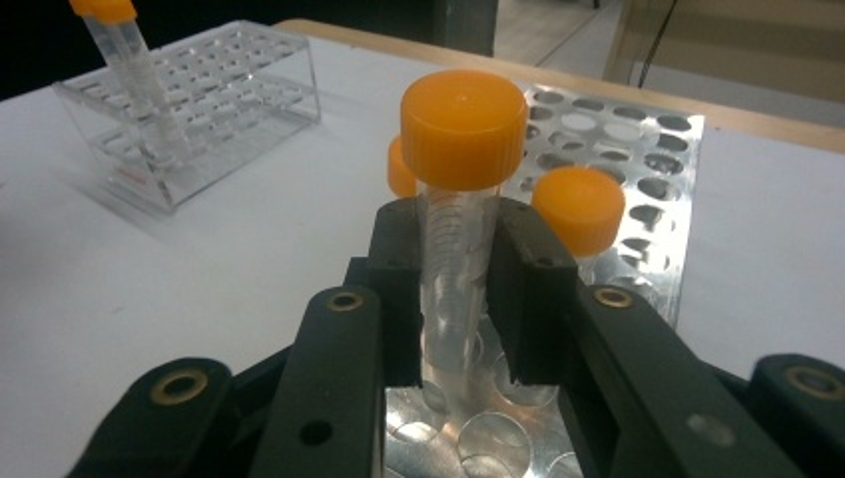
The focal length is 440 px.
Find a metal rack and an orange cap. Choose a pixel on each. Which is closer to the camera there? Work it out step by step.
Metal rack: at (638, 150), depth ≈ 21.7 cm
Orange cap: at (463, 130), depth ≈ 6.2 cm
Compare the depths: 6.2 < 21.7
Answer: orange cap
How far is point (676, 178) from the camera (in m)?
0.199
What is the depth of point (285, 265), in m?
0.262
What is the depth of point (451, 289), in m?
0.091
